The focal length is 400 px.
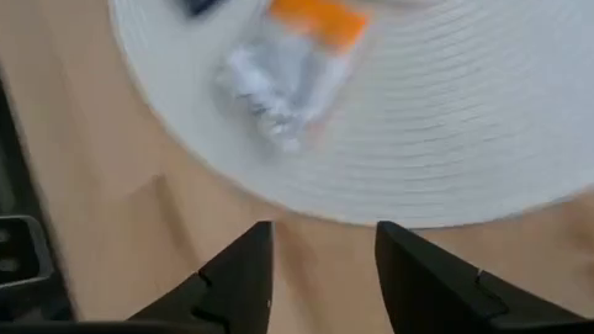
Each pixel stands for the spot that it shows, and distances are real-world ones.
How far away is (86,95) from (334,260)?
0.192 meters

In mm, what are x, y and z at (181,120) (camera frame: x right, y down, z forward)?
(-67, -27, 231)

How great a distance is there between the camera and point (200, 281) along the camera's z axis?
70mm

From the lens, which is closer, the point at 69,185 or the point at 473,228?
the point at 473,228

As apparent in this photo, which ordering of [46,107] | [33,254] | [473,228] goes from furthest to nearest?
[46,107] > [33,254] > [473,228]

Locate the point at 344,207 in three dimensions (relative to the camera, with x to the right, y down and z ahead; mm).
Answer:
(23, 20, 197)

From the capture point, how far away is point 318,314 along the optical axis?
19.8 cm

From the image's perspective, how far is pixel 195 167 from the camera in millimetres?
227

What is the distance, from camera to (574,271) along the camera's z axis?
0.555 feet

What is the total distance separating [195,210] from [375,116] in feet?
0.364

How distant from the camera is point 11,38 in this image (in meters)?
0.289

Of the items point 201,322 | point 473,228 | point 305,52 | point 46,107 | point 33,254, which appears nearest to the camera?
point 201,322

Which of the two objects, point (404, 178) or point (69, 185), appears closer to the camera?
point (404, 178)

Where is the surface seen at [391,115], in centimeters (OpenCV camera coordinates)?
(4.5, -2.5, 19.4)

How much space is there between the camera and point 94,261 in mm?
244

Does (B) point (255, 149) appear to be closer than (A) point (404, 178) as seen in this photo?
No

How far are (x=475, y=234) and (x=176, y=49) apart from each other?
0.627ft

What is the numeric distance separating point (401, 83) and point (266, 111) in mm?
70

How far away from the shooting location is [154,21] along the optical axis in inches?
9.62

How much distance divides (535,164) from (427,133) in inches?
1.85

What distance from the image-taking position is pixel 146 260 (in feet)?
0.759

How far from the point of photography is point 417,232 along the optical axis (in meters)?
0.189

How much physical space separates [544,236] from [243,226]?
0.142 metres
